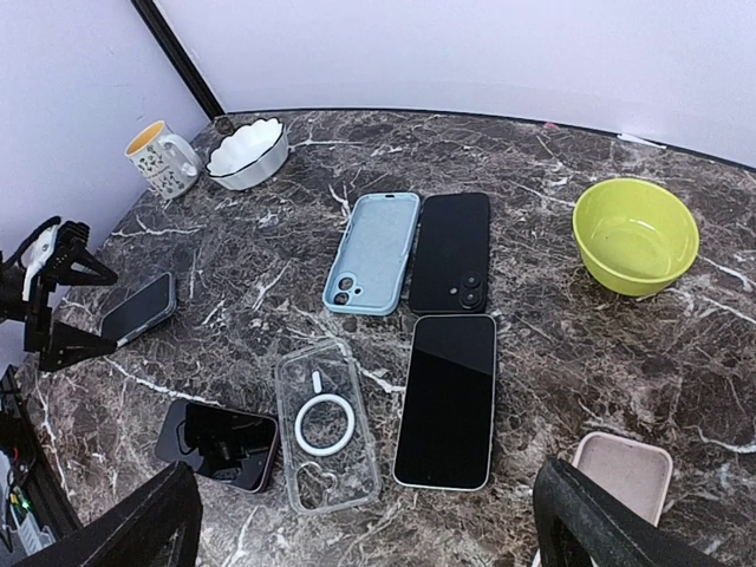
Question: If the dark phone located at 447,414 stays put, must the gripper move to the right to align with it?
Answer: yes

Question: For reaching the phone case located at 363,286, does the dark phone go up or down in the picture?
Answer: up

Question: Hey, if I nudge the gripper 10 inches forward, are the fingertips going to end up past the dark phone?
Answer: yes

